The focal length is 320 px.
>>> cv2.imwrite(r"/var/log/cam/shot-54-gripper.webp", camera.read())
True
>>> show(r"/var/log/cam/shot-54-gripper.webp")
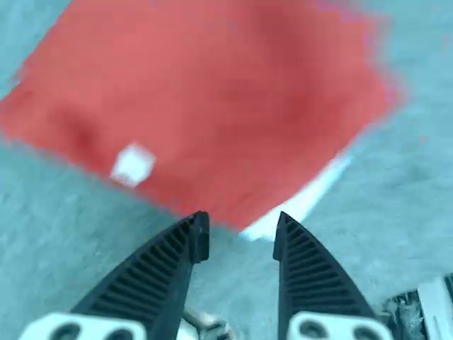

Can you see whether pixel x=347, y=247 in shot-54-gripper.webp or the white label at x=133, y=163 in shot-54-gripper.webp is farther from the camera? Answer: Pixel x=347, y=247 in shot-54-gripper.webp.
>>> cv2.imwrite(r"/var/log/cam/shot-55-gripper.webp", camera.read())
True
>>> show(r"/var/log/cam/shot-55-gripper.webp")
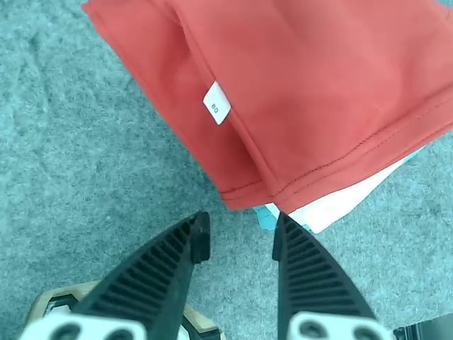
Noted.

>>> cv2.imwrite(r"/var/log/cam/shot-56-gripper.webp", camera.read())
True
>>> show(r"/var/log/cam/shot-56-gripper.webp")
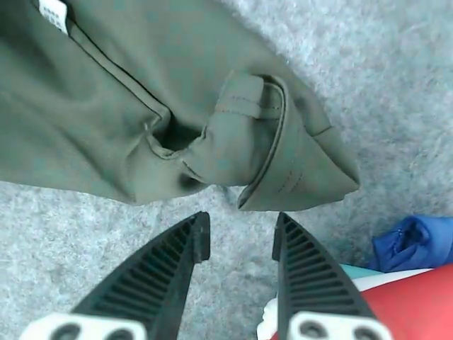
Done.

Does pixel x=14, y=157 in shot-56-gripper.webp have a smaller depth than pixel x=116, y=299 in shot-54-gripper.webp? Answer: No.
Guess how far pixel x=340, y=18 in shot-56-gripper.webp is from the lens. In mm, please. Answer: 170mm.
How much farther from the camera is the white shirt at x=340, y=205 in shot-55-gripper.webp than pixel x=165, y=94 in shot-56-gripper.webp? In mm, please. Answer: 26mm.
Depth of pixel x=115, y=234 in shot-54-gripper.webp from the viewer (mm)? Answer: 254mm.
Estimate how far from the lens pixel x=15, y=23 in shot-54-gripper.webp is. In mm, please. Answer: 231mm.
